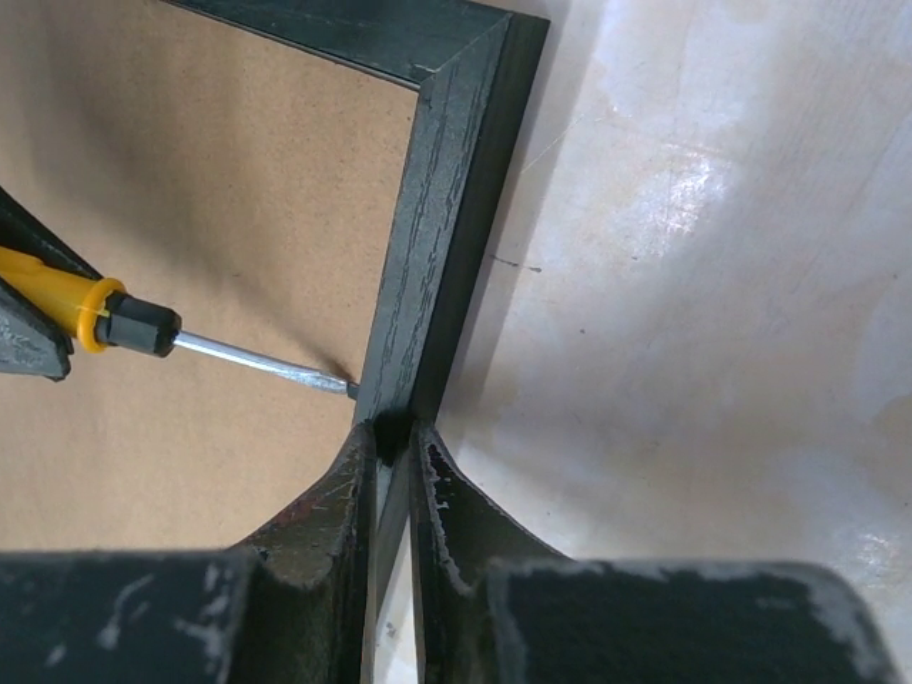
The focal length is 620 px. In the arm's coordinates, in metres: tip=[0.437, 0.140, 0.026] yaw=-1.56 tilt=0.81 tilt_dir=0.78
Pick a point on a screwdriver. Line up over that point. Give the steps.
Screwdriver: at (110, 319)
Where the gripper would land: (418, 419)
Error right in the image: about -0.061 m
Error up in the image: about 0.025 m
Image right, in the arm's axes = (cos(yaw), sin(yaw)) = (cos(-1.56), sin(-1.56)) = (0.011, -1.000)
Image up, in the arm's axes = (-sin(yaw), cos(yaw)) = (1.000, 0.011)
Move = error right * image right + error up * image up = -0.061 * (0.011, -1.000) + 0.025 * (1.000, 0.011) = (0.024, 0.061) m
Target = tip + move = (0.437, 0.140) + (0.024, 0.061) = (0.461, 0.201) m
Distance to move = sqrt(0.024^2 + 0.061^2) = 0.066 m
Already lined up (within 0.02 m)? 0.066 >= 0.02, so no
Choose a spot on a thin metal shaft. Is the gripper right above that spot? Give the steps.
Thin metal shaft: at (235, 355)
Where the gripper would land: (418, 419)
Error right in the image: about -0.047 m
Error up in the image: about 0.013 m
Image right, in the arm's axes = (cos(yaw), sin(yaw)) = (cos(-1.56), sin(-1.56)) = (0.011, -1.000)
Image up, in the arm's axes = (-sin(yaw), cos(yaw)) = (1.000, 0.011)
Move = error right * image right + error up * image up = -0.047 * (0.011, -1.000) + 0.013 * (1.000, 0.011) = (0.012, 0.047) m
Target = tip + move = (0.437, 0.140) + (0.012, 0.047) = (0.449, 0.187) m
Distance to move = sqrt(0.012^2 + 0.047^2) = 0.049 m
Lined up (within 0.02 m)? 0.049 >= 0.02, so no
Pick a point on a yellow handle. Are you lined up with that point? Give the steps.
Yellow handle: at (69, 295)
Where the gripper would land: (418, 419)
Error right in the image: about -0.070 m
Error up in the image: about 0.031 m
Image right, in the arm's axes = (cos(yaw), sin(yaw)) = (cos(-1.56), sin(-1.56)) = (0.011, -1.000)
Image up, in the arm's axes = (-sin(yaw), cos(yaw)) = (1.000, 0.011)
Move = error right * image right + error up * image up = -0.070 * (0.011, -1.000) + 0.031 * (1.000, 0.011) = (0.030, 0.070) m
Target = tip + move = (0.437, 0.140) + (0.030, 0.070) = (0.467, 0.210) m
Distance to move = sqrt(0.030^2 + 0.070^2) = 0.076 m
Lined up (within 0.02 m)? 0.076 >= 0.02, so no
